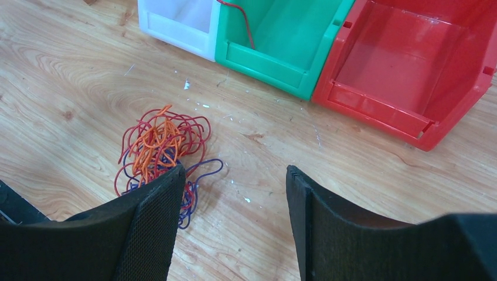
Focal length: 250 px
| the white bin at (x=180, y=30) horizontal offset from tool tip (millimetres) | 75 to the left |
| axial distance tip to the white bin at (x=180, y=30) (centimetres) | 21 |
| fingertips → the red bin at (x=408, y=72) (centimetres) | 25 |
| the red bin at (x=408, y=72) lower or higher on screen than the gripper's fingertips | higher |
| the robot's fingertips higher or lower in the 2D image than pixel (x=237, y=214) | higher |
